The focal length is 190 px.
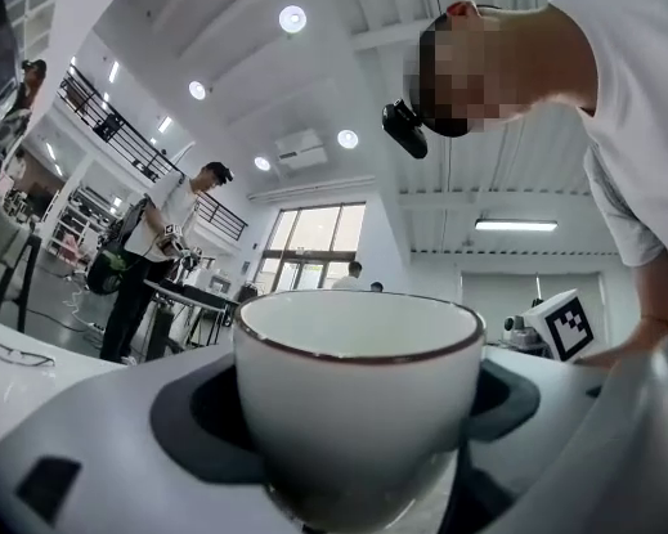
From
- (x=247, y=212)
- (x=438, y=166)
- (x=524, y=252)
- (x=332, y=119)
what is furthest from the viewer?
(x=247, y=212)

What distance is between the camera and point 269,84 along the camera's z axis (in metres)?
3.520

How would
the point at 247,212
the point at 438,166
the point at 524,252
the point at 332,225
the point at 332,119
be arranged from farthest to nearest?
the point at 247,212 > the point at 332,225 > the point at 332,119 > the point at 524,252 > the point at 438,166

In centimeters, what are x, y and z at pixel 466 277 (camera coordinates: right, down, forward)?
(276.8, 25.7, 355.7)

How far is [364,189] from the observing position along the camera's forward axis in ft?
17.350

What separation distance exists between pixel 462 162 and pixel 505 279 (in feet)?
9.874

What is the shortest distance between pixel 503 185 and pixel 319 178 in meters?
4.952

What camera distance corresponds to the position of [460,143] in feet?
4.848

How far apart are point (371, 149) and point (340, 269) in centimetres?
356.7

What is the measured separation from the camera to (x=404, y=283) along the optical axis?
12.708 ft

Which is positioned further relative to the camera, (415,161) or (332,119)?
(332,119)

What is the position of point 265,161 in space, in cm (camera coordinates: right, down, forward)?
(-209.9, -312.1, 524.9)

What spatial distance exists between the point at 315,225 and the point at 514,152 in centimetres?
518.9

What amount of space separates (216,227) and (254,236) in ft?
4.138

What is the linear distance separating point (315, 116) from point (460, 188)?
160.33 inches

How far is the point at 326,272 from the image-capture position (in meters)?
5.109

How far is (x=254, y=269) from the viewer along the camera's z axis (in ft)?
19.331

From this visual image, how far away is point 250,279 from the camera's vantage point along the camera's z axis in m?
5.782

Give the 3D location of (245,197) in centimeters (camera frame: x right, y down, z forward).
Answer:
(-326.9, -247.7, 657.7)

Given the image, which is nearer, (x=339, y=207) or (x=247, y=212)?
(x=339, y=207)

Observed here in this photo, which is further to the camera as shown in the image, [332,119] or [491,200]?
[332,119]

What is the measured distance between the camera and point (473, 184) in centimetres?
188.9

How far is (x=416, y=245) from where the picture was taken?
12.209 ft
